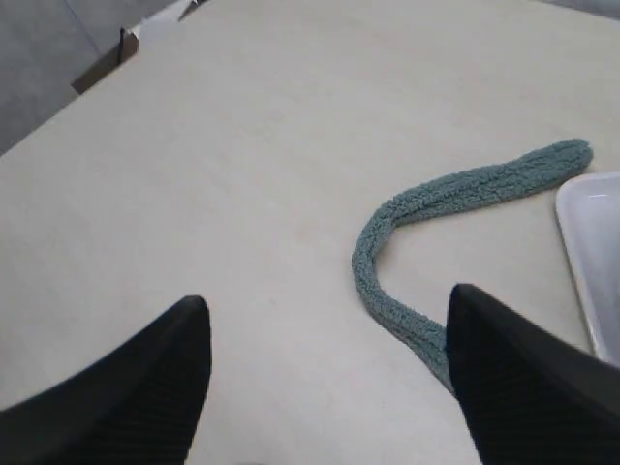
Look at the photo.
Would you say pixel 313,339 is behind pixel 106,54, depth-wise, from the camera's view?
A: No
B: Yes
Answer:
A
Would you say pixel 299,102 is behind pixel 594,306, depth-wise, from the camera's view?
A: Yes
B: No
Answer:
A
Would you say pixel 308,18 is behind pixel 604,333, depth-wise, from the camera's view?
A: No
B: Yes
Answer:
B
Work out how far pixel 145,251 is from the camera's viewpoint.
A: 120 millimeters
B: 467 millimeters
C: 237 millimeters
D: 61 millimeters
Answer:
B
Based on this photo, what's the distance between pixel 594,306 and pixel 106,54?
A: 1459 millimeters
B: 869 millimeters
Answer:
A
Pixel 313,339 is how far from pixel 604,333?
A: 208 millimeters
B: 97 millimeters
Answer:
A
